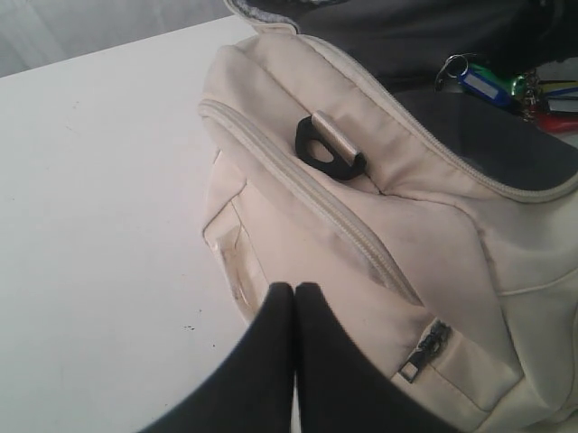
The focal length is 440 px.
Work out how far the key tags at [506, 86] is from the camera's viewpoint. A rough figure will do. Maybe 383 millimetres.
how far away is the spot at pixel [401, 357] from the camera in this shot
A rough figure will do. It's roughly 279 millimetres from the lens.
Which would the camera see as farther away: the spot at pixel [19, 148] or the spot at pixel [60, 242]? The spot at pixel [19, 148] lies farther out.
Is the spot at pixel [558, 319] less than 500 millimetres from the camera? Yep
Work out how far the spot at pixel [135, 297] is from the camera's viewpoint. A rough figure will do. Somewhere near 401 millimetres.
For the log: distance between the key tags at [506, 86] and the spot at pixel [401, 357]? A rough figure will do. Looks like 249 millimetres.
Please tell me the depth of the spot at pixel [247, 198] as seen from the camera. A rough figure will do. I'd say 401 millimetres.
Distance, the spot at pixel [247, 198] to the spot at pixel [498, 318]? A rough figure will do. My estimate is 248 millimetres.
